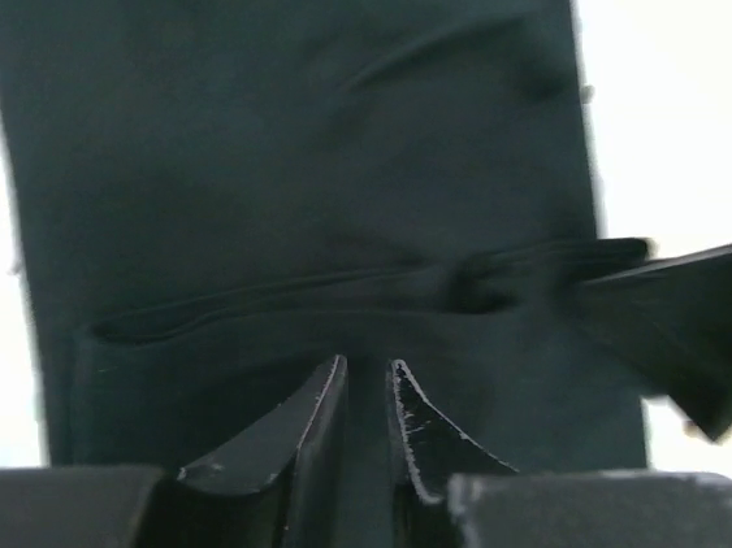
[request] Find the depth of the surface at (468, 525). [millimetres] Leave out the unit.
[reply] 31
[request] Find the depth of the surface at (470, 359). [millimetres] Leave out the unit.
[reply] 202
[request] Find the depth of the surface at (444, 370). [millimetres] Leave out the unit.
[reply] 198
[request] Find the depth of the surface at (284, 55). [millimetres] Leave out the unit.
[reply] 173
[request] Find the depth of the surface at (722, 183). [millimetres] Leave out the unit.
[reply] 323
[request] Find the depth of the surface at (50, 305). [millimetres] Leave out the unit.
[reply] 144
